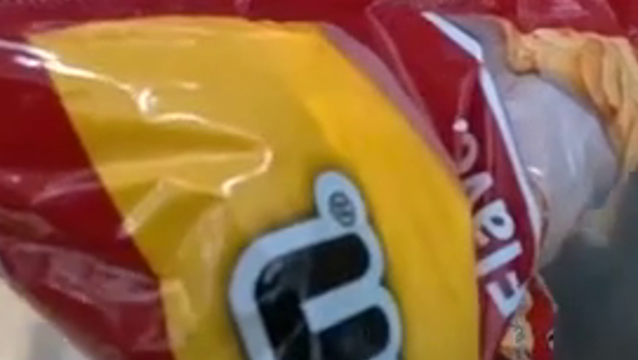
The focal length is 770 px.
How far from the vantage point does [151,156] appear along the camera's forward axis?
69 millimetres

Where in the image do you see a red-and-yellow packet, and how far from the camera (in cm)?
(314, 220), 6.9 cm

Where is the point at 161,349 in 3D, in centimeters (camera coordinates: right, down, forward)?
(-1.4, 1.5, 6.7)

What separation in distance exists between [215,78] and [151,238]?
0.016 meters

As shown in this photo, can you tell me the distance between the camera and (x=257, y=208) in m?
0.068

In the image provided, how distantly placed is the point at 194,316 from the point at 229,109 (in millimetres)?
19

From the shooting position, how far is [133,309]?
6.8 centimetres

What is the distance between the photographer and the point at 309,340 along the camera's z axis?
0.217 feet

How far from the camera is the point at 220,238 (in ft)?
0.220

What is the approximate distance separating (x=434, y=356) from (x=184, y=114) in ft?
0.106

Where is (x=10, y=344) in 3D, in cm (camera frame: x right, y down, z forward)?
(-9.0, 4.8, 21.7)

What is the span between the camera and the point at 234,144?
0.229ft

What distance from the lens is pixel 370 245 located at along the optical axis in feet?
0.232

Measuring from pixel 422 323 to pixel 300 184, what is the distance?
0.056 ft

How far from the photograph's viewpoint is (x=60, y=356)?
0.735 ft
